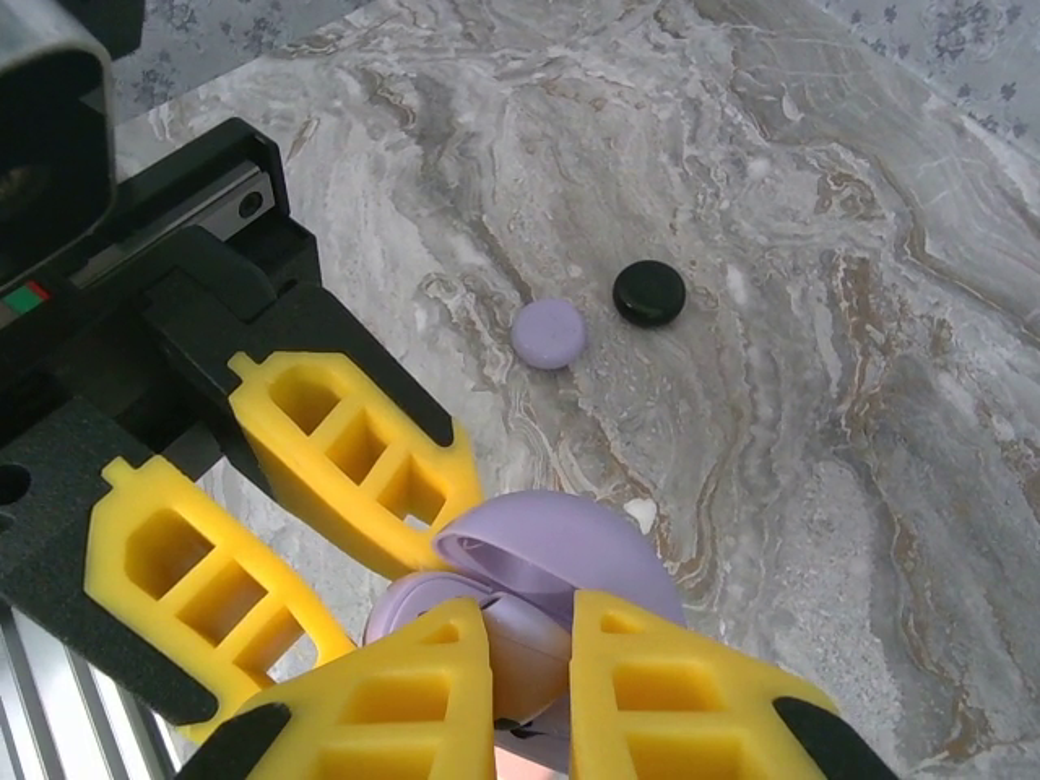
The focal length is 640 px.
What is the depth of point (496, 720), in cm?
9.7
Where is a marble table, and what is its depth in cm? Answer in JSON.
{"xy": [845, 244], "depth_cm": 45.8}
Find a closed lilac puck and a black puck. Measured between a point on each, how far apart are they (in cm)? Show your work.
Closed lilac puck: pixel (548, 333), depth ~ 41.9 cm
Black puck: pixel (650, 293), depth ~ 42.7 cm
Difference across the image ~ 7.5 cm
Depth difference = 42.7 - 41.9 = 0.8 cm
Straight-line distance = sqrt(difference across the image**2 + depth difference**2) = sqrt(7.5**2 + 0.8**2) = 7.5 cm
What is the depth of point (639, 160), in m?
0.50
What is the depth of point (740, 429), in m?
0.40
